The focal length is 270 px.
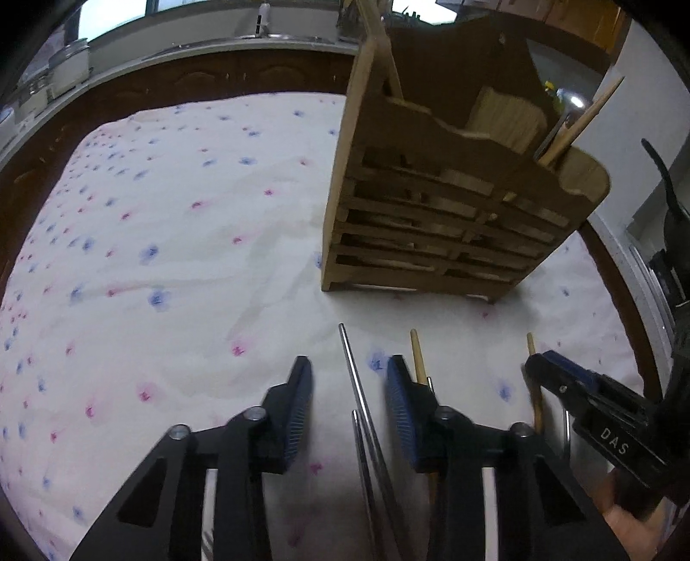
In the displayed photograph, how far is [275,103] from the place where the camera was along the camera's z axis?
32.9 centimetres

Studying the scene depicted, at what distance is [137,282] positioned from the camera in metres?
0.16

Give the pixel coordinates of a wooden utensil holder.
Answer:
(453,203)

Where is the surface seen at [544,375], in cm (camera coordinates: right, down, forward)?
(15.8, 6.8, 16.5)

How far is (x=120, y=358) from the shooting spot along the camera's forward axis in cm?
14.1

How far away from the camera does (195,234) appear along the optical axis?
18.6 centimetres

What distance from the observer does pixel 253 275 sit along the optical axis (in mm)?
180

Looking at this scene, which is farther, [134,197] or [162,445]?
[134,197]

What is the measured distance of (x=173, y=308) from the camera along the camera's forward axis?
16.4cm

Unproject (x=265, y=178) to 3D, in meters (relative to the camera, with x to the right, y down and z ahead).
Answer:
(-0.077, -0.107, 0.233)

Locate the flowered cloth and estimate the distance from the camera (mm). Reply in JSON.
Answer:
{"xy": [173, 259], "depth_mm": 172}

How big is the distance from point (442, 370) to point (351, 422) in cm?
7.3

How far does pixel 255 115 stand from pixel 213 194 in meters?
0.18

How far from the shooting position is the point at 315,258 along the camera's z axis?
0.20m

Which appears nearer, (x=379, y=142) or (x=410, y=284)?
(x=379, y=142)

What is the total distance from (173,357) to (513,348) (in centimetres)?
28.0

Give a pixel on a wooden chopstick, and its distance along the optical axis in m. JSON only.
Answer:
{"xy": [417, 354], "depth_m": 0.177}

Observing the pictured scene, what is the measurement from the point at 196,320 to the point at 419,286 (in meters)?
0.16

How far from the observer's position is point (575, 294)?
0.28 m

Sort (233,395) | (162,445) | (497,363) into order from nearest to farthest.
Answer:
(162,445) < (233,395) < (497,363)
